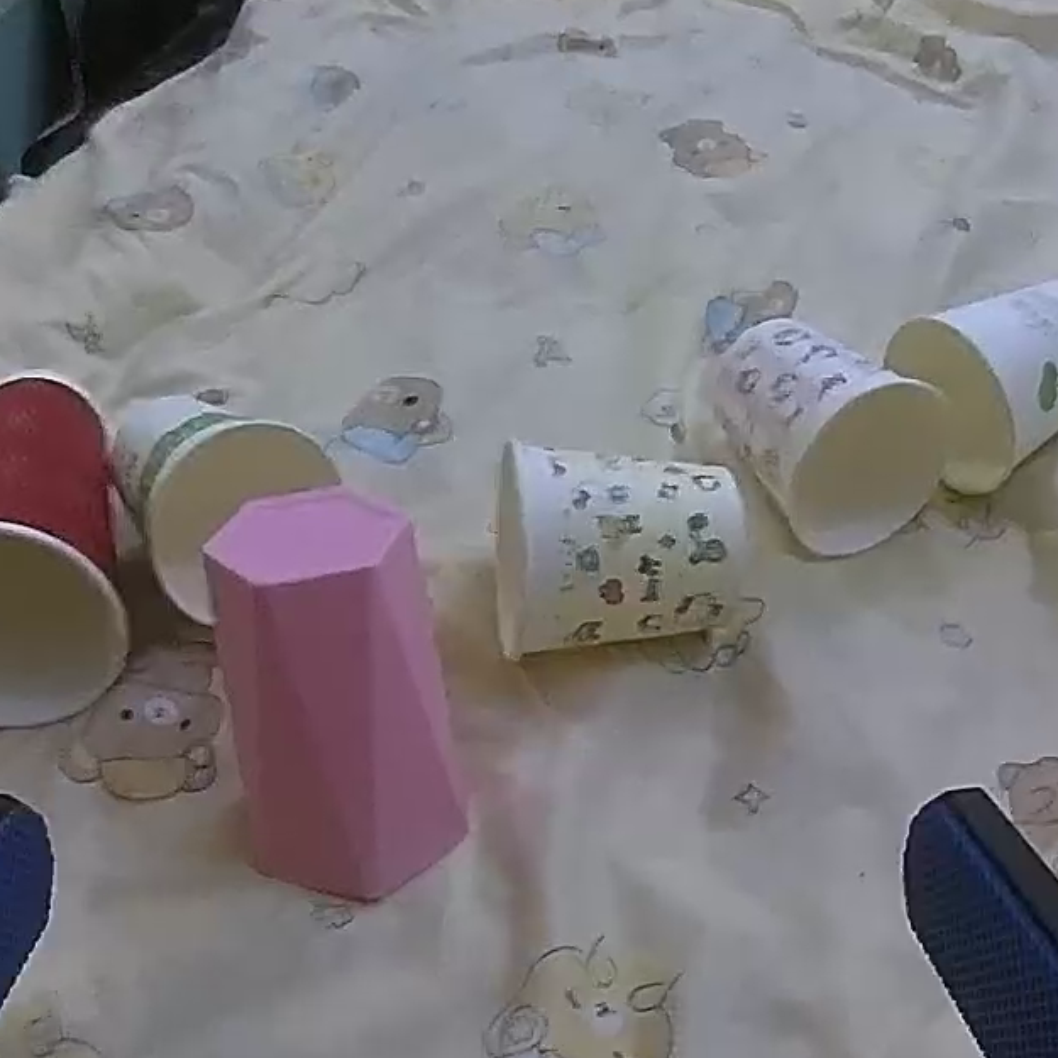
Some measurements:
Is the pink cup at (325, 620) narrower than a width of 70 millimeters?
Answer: Yes.
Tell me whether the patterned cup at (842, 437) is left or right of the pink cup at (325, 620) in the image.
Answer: Right.
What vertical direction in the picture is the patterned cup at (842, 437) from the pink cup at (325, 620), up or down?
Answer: Up.
